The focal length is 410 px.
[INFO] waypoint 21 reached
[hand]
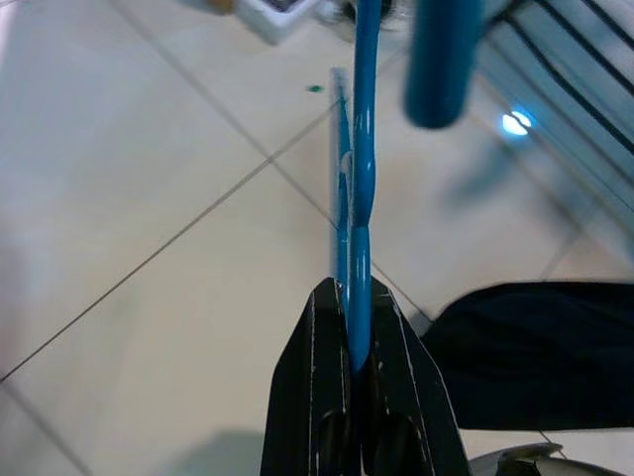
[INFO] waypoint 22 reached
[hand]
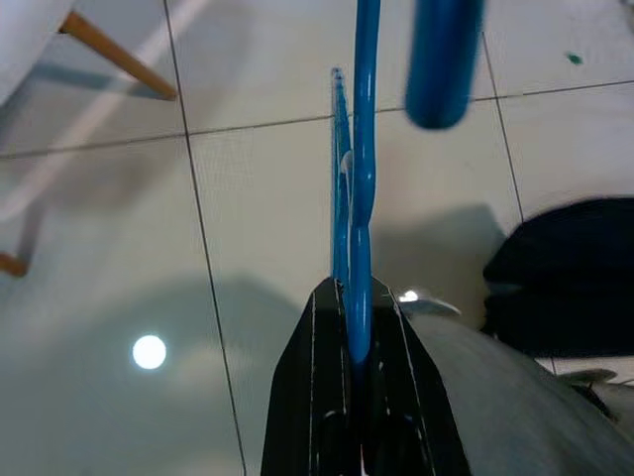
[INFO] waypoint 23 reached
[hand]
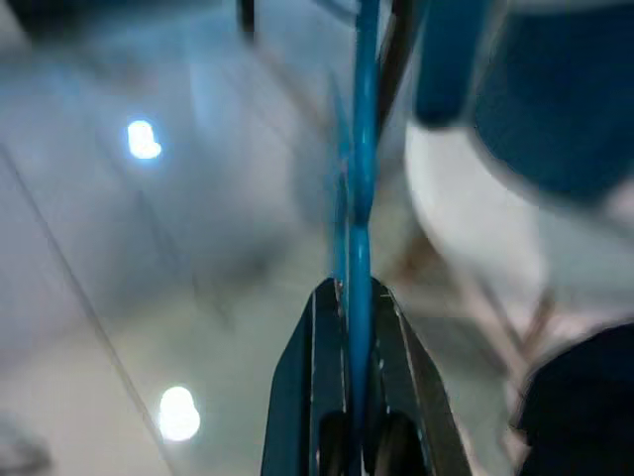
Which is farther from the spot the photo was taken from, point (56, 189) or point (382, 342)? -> Point (56, 189)
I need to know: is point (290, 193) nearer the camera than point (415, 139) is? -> No
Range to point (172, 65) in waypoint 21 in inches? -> Roughly 32.8 inches
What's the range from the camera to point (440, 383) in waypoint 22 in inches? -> Roughly 2.7 inches
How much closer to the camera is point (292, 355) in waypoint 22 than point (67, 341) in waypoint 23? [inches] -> 26.2 inches
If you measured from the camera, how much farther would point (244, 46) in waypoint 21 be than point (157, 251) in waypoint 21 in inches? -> Roughly 4.5 inches
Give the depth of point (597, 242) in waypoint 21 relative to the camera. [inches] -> Roughly 36.5 inches
